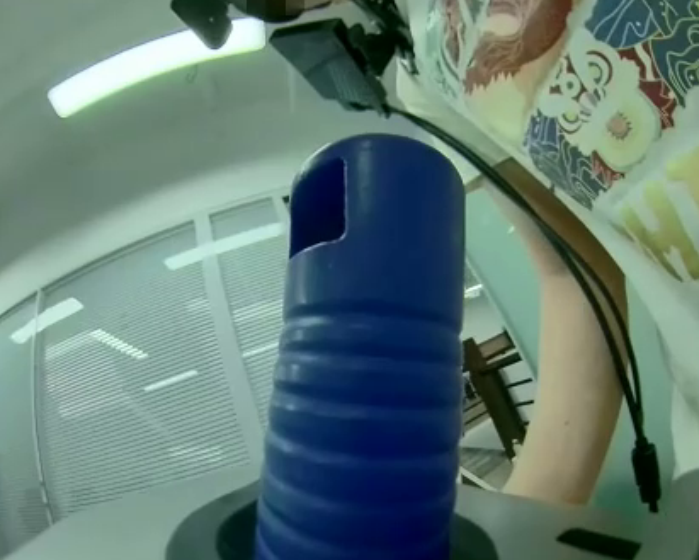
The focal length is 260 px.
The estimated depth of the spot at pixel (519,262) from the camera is 133.8 cm.
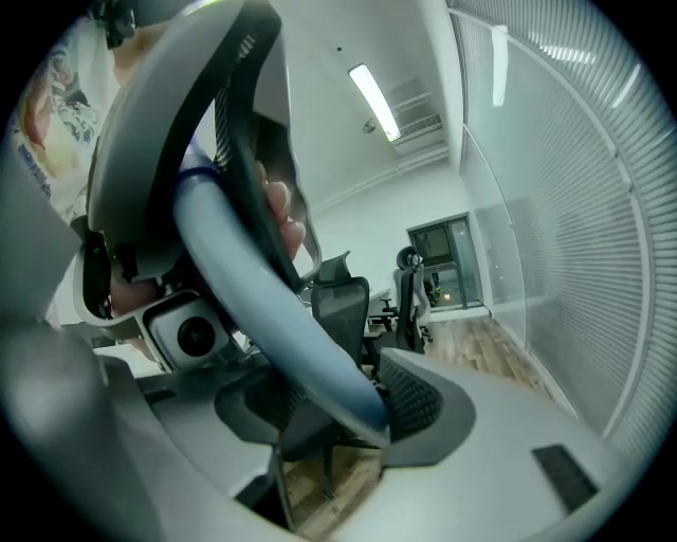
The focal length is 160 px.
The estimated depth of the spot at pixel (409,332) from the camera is 114.1 cm.
